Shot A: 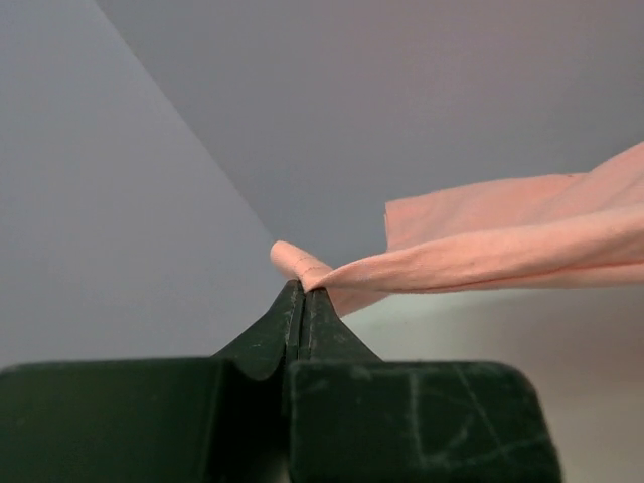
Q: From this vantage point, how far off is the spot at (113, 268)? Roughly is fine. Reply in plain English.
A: The photo places the spot at (113, 268) at a depth of 42 centimeters.
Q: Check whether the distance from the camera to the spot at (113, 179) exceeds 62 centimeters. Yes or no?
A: no
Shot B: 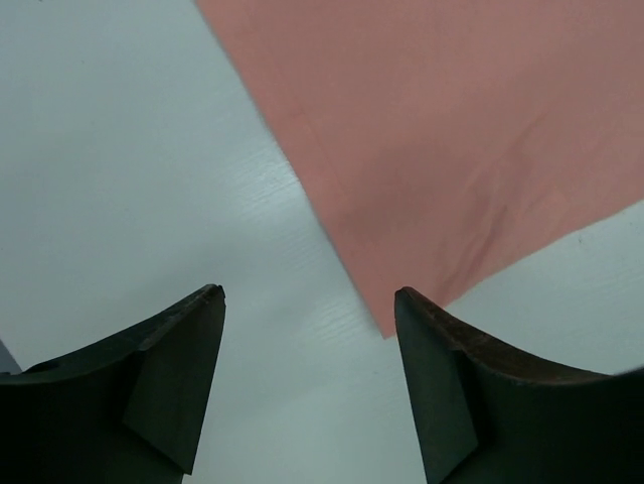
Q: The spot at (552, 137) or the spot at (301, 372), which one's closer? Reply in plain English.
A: Between the spot at (301, 372) and the spot at (552, 137), the one closer to the camera is the spot at (552, 137).
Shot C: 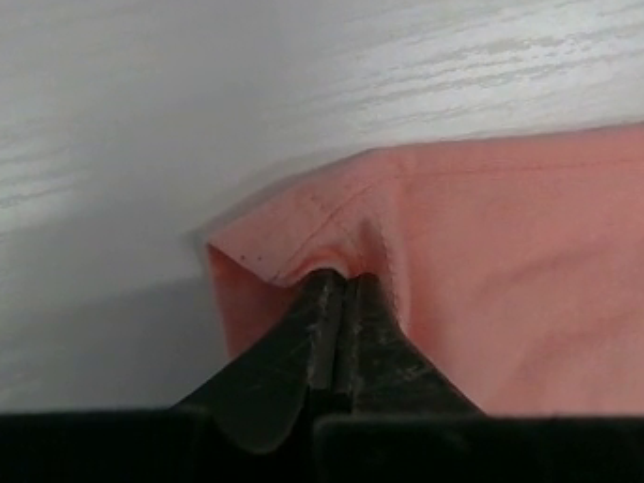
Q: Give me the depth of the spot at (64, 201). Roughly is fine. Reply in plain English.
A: Along the camera's viewing axis, the spot at (64, 201) is 14 centimeters out.
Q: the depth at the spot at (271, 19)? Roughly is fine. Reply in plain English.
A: In camera coordinates, the spot at (271, 19) has a depth of 14 centimeters.
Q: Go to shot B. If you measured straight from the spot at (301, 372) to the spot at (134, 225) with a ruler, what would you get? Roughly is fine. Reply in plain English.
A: Straight-line distance, the spot at (301, 372) to the spot at (134, 225): 17 centimeters.
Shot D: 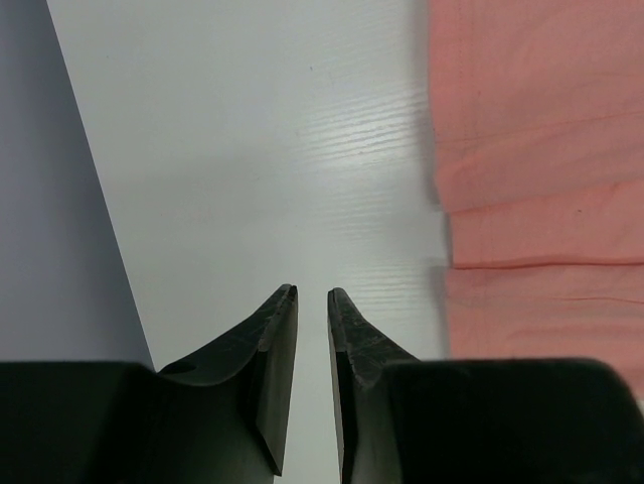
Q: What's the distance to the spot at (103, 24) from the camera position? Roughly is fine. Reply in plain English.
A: Relative to the camera, the spot at (103, 24) sits at a depth of 28 centimeters.
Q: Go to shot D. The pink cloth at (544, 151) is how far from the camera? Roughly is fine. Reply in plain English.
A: The depth at the pink cloth at (544, 151) is 22 centimeters.
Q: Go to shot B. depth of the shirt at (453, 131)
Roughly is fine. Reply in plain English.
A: The camera sees the shirt at (453, 131) at a depth of 26 centimeters.
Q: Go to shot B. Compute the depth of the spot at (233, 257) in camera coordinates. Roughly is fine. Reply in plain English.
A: The estimated depth of the spot at (233, 257) from the camera is 29 centimeters.
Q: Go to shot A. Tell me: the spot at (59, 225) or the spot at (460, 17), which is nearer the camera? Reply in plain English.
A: The spot at (59, 225) and the spot at (460, 17) differ in depth, and the closer of them is the spot at (59, 225).
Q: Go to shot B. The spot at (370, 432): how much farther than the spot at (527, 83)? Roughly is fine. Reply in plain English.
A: The extra depth of the spot at (370, 432) over the spot at (527, 83) is 6 centimeters.
